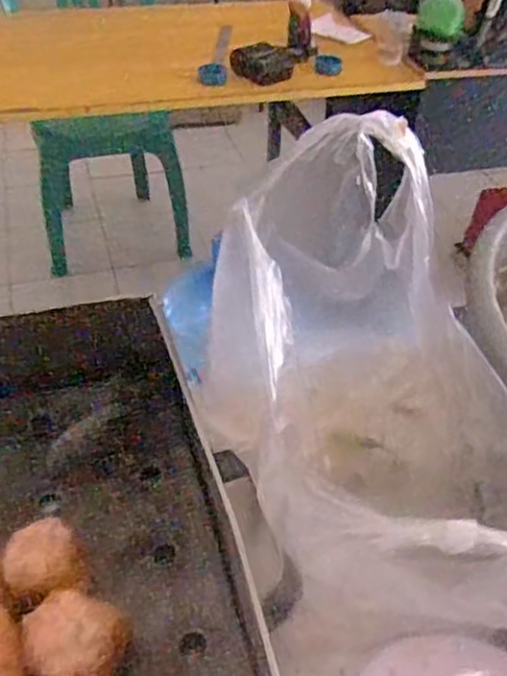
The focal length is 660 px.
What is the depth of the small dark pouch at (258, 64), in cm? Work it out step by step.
Edges: (229, 64), (295, 64)
Real size: about 13.6 cm
Apparent size = 295 - 229 = 66 px
Depth = focal length * real size / apparent size = 660 * 13.6 / 66 = 136.0 cm
